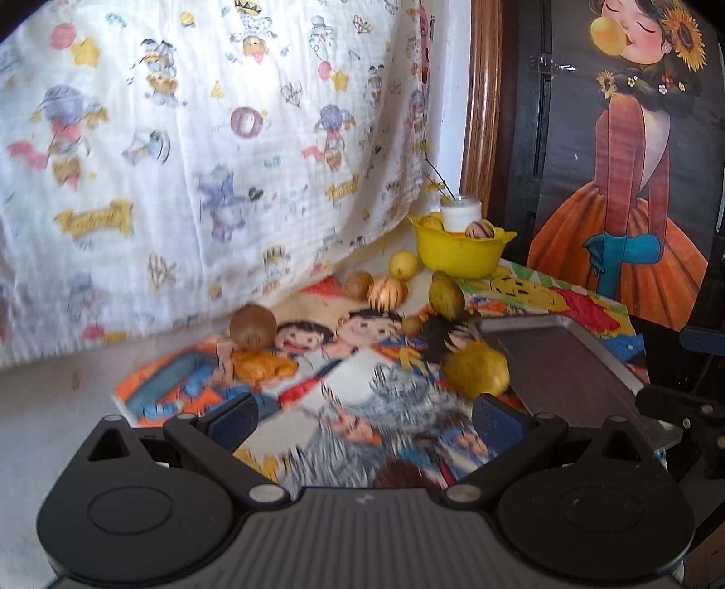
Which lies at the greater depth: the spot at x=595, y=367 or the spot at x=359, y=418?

the spot at x=595, y=367

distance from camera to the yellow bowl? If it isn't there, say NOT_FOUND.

around 58.5 cm

